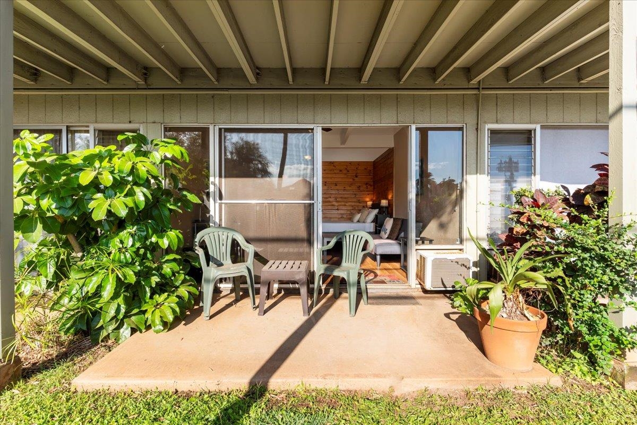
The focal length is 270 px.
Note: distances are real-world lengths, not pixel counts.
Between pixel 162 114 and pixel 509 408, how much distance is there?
4227mm

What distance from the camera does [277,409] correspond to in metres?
1.54

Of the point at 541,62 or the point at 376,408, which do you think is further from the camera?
the point at 541,62

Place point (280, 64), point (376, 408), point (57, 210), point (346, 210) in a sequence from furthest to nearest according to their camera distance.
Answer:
point (346, 210), point (280, 64), point (57, 210), point (376, 408)

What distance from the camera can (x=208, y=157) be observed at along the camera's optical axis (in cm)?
333

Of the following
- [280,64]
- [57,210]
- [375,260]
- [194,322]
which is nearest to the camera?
[57,210]

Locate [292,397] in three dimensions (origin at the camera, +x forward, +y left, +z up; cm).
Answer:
(164, 16, -114)

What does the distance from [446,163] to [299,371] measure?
2.93 m

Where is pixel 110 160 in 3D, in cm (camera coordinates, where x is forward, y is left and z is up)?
(216, 169, 42)

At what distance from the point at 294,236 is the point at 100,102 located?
9.47ft

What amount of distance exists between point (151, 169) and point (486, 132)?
12.3 feet

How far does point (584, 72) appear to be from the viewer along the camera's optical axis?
3.08 metres

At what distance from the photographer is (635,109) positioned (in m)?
1.75

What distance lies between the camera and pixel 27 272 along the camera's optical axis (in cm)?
204

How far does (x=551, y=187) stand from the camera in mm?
3396

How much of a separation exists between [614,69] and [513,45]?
2.83 ft

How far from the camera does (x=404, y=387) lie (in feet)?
5.56

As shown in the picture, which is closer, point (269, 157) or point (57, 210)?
point (57, 210)

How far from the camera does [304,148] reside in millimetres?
3361

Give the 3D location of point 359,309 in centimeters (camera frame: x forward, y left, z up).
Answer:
(283, -44, -103)

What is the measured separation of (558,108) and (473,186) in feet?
4.70

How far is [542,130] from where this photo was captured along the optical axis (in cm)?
343
